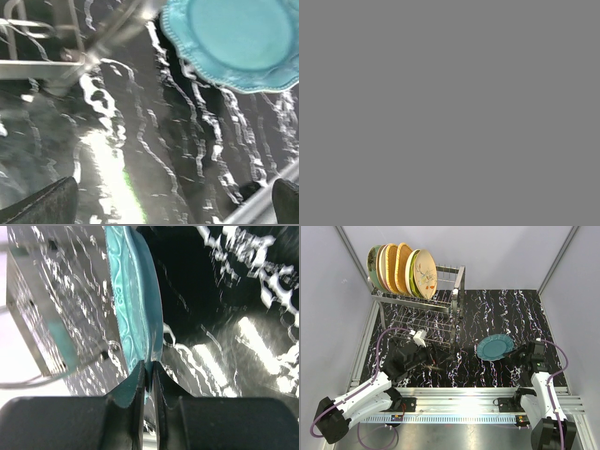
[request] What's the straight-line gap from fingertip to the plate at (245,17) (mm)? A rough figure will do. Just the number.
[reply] 326
